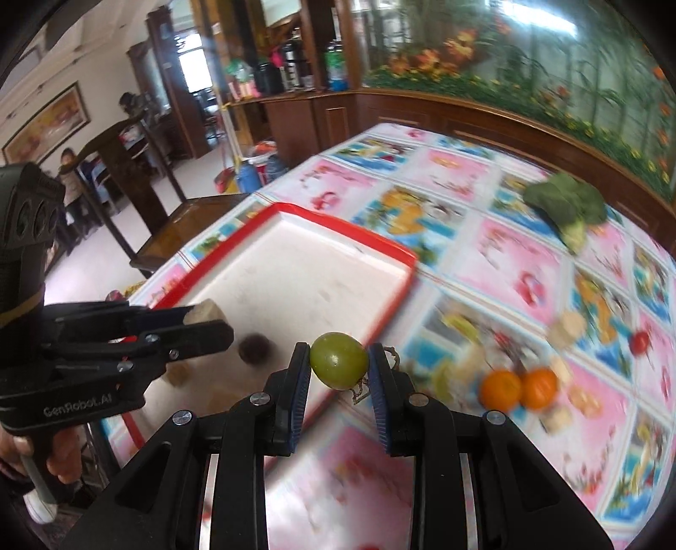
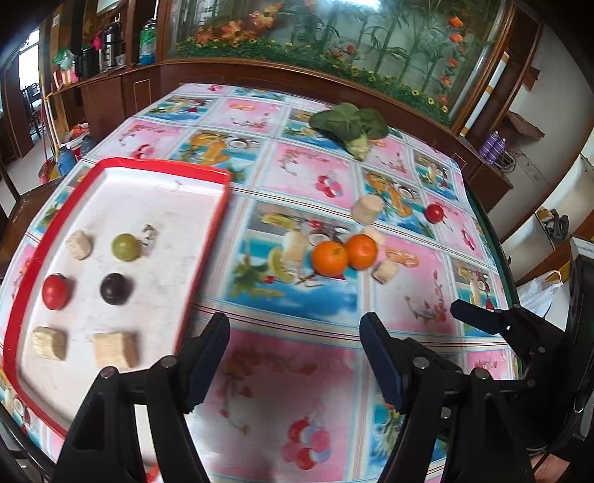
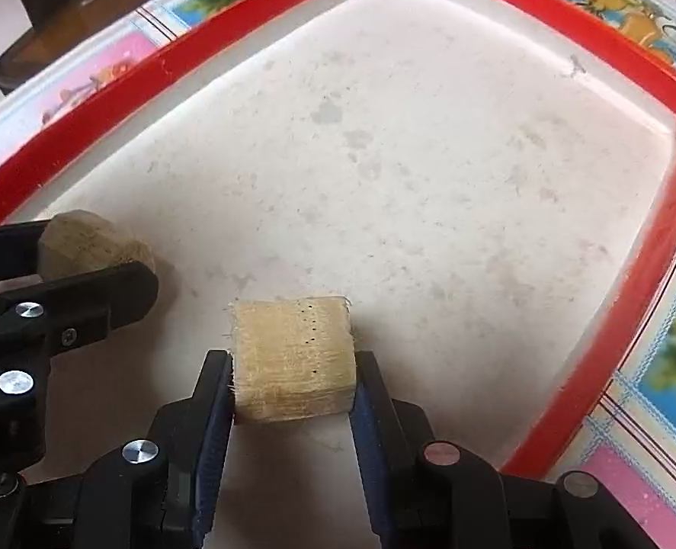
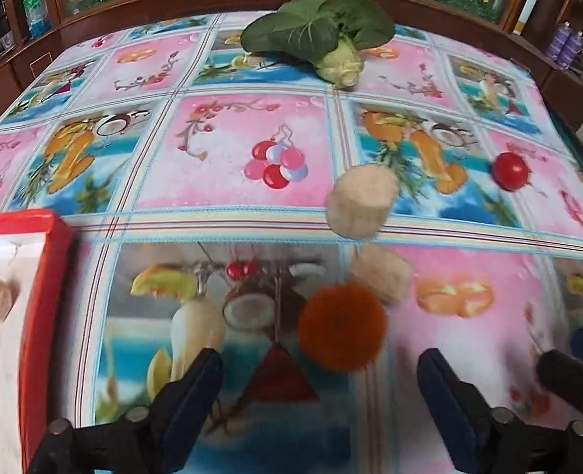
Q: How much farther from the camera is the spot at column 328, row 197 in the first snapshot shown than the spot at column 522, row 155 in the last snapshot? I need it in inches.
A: 5.1 inches.
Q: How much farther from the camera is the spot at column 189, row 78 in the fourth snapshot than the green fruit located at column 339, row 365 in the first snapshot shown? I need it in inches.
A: 5.9 inches.
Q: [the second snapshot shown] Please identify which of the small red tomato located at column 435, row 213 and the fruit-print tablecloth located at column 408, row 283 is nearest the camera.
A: The fruit-print tablecloth.
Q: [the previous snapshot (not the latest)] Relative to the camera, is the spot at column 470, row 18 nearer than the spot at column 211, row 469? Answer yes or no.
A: No.
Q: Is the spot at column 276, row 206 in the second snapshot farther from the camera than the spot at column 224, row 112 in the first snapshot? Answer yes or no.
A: No.
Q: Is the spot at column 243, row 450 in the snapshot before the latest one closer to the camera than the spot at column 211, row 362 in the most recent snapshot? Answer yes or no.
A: No.
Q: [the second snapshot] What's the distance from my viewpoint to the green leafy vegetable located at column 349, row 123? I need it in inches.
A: About 13.2 inches.
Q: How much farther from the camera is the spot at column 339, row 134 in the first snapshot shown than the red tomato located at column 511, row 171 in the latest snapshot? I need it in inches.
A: 44.0 inches.
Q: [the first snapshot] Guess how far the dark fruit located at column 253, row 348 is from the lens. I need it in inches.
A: About 7.7 inches.
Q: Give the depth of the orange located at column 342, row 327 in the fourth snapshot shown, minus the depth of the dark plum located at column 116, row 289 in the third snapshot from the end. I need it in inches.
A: -1.4 inches.
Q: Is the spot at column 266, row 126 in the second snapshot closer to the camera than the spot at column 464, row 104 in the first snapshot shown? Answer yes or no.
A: Yes.
